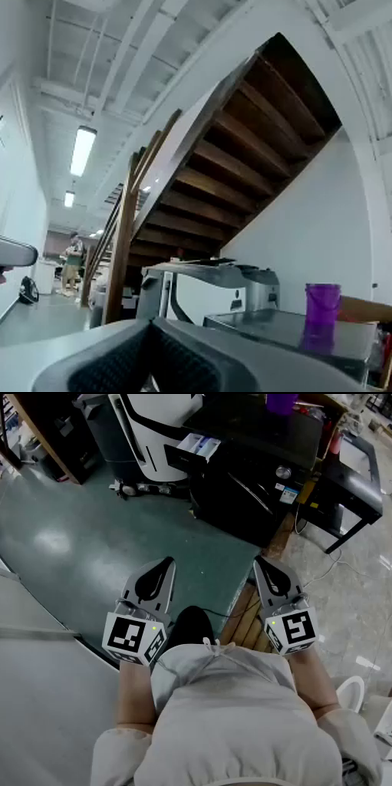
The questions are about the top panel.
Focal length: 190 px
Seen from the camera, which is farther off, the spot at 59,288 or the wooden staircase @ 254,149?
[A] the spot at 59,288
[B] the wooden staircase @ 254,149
A

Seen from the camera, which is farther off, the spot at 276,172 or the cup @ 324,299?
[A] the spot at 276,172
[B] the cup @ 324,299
A

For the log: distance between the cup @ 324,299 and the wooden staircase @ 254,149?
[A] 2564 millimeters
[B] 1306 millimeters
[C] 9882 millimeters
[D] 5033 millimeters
B

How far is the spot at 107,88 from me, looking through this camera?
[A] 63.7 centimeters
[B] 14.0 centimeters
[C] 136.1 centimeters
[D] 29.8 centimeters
C

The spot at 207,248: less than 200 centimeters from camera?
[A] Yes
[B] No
B

